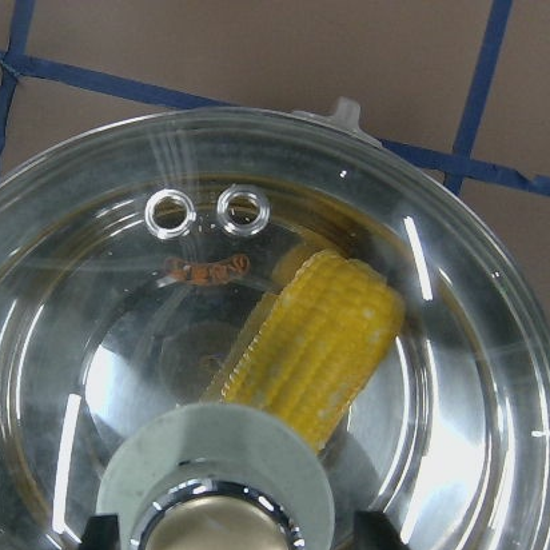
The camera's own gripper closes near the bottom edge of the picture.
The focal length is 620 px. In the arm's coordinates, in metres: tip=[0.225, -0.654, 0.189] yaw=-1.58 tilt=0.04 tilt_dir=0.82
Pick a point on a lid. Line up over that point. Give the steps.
Lid: pixel (247, 256)
Spot straight below the gripper: (236, 548)
Error right in the picture ≈ 0.008 m
Error up in the picture ≈ 0.078 m
Picture right, in the arm's axes = (cos(yaw), sin(yaw)) = (cos(-1.58), sin(-1.58)) = (-0.009, -1.000)
Picture up, in the arm's axes = (-sin(yaw), cos(yaw)) = (1.000, -0.009)
Move = error right · picture right + error up · picture up = 0.008 · (-0.009, -1.000) + 0.078 · (1.000, -0.009) = (0.078, -0.009) m
Goal = tip + move = (0.225, -0.654) + (0.078, -0.009) = (0.303, -0.663) m
Length of the move = √(0.078² + (-0.009)²) = 0.079 m
Lined up before moving (within 0.02 m)? 0.079 ≥ 0.02, so no
